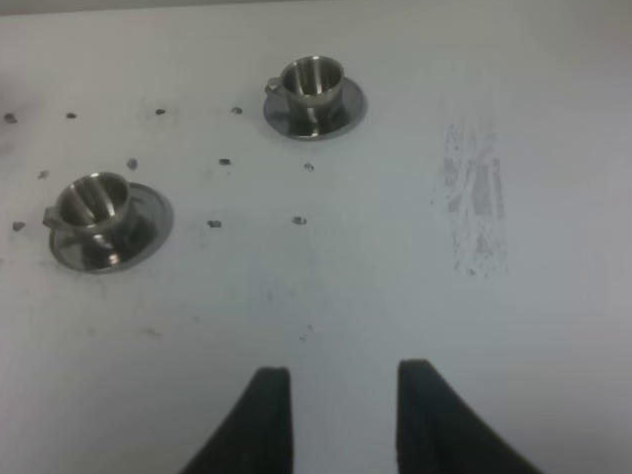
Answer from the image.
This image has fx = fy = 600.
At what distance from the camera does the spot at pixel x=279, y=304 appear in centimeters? around 43.9 cm
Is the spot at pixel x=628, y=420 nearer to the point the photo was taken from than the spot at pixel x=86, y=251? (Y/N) Y
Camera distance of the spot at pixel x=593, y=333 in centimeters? around 39.9 cm
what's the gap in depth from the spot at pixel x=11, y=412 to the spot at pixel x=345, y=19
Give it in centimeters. around 27.5 cm
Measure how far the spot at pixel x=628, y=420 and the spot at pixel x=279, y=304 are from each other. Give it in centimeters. around 23.3 cm
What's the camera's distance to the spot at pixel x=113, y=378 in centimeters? around 41.3 cm
